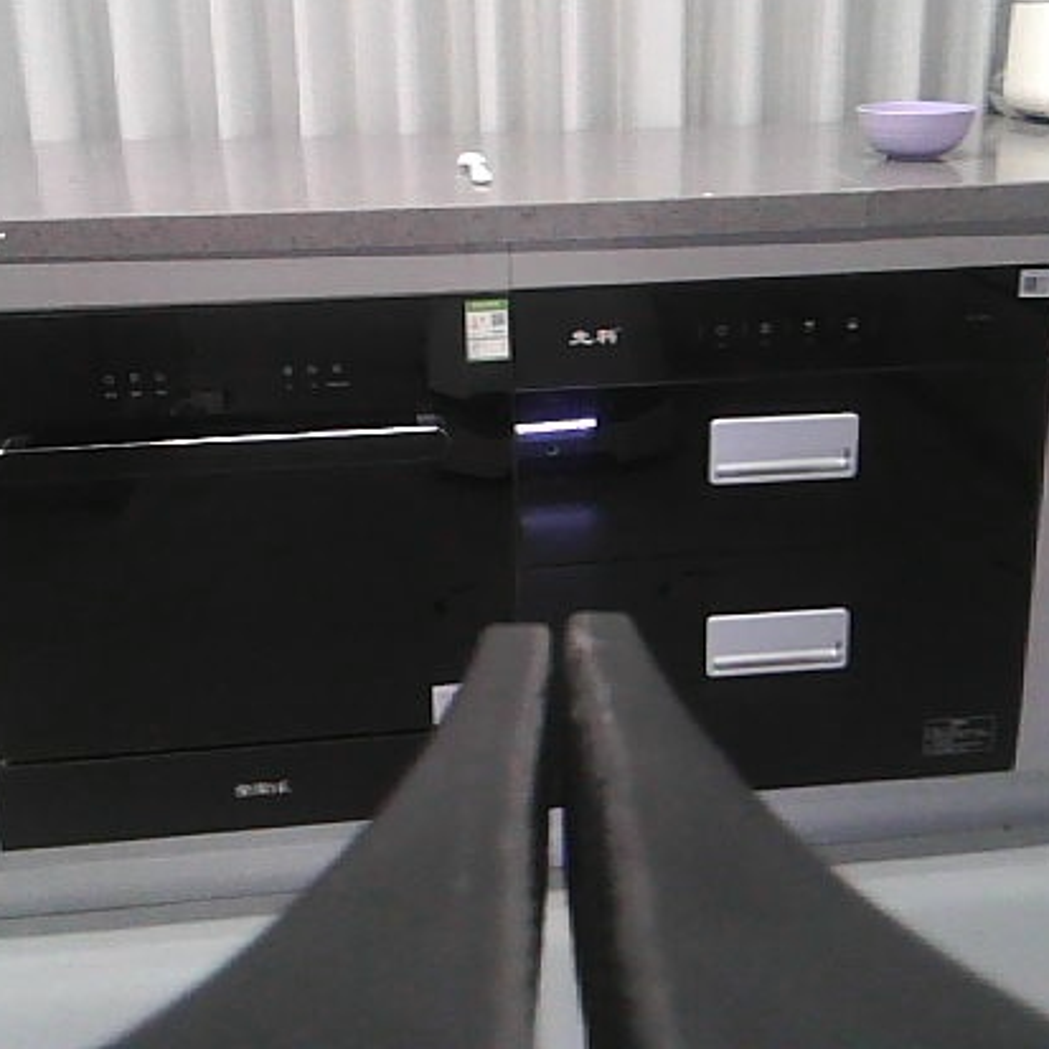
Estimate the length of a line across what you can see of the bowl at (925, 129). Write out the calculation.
Physical size: about 11.2 cm
Edges: (862, 129), (966, 129)
Size in pixels = 966 - 862 = 104 px
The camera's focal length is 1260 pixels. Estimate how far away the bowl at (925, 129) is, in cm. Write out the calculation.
Distance from the camera = focal length * physical size / size in pixels = 1260 * 11.2 / 104 = 135.7 cm
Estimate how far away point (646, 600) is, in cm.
139.0
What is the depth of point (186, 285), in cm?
122.5
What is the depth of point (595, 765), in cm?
9.1
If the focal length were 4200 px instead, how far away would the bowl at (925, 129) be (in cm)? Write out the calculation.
Distance from the camera = focal length * physical size / size in pixels = 4200 * 11.2 / 104 = 452.3 cm
